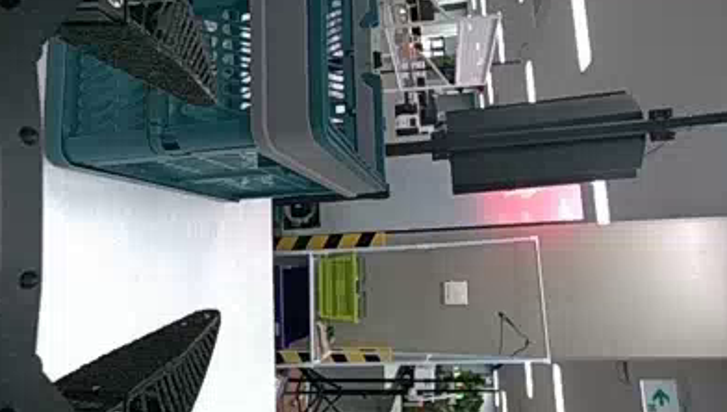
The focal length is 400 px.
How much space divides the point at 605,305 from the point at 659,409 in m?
1.291

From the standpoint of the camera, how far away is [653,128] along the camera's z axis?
1367mm

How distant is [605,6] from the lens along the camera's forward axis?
3607 mm

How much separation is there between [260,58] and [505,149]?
134.6 cm

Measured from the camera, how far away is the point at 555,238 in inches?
83.49

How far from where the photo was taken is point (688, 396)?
8.234ft

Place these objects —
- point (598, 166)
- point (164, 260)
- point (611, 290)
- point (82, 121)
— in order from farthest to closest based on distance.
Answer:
point (611, 290)
point (598, 166)
point (164, 260)
point (82, 121)

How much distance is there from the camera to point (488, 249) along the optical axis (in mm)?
2190

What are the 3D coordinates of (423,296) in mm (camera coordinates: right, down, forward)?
(335, 498, 2221)

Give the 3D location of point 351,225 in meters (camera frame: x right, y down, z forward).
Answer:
(-0.068, 0.114, 2.370)

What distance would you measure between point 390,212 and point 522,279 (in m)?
0.808

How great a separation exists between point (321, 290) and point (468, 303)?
79.6 cm

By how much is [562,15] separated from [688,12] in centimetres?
265.4

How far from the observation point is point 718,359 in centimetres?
186.0

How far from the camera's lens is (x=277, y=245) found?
2391mm

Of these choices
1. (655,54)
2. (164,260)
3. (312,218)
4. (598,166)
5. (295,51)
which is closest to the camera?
(295,51)

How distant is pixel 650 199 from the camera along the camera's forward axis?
2.919m

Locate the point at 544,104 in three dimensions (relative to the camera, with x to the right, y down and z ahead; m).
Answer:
(0.713, -0.399, 1.555)

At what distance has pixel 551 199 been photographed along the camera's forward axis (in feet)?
7.072

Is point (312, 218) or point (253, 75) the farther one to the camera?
point (312, 218)

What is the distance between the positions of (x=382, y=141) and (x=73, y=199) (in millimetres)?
382

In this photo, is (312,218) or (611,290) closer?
(611,290)
